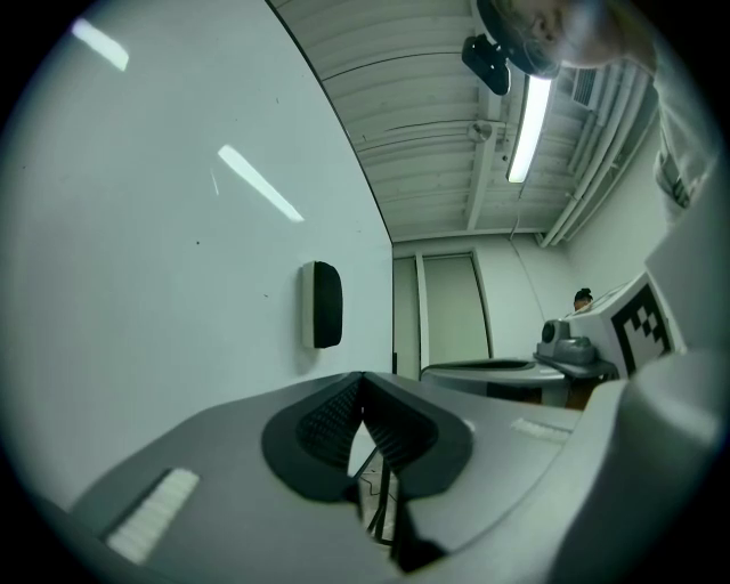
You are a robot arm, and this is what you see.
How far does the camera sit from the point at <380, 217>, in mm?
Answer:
671
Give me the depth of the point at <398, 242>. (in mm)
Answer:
2341
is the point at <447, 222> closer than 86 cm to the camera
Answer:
no
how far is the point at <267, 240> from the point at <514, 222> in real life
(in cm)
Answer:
265.5
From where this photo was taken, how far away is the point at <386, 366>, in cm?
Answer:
57.7
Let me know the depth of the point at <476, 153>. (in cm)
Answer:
113.6
